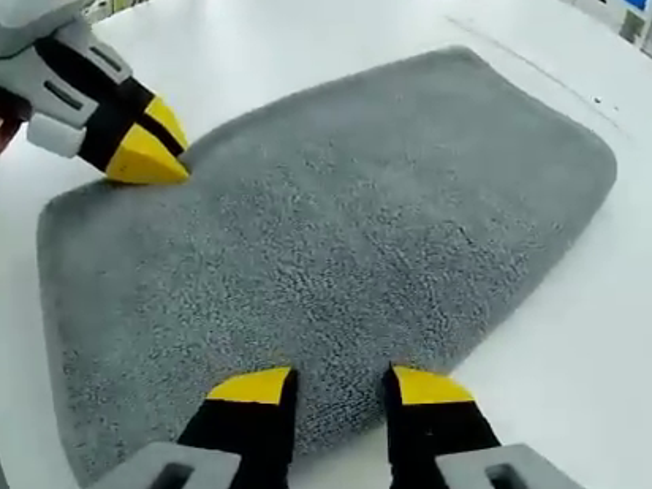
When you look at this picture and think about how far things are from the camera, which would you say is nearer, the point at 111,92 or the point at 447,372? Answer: point at 447,372
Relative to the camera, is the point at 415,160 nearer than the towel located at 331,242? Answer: nope
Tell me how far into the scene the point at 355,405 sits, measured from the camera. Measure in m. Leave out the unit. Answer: 0.12
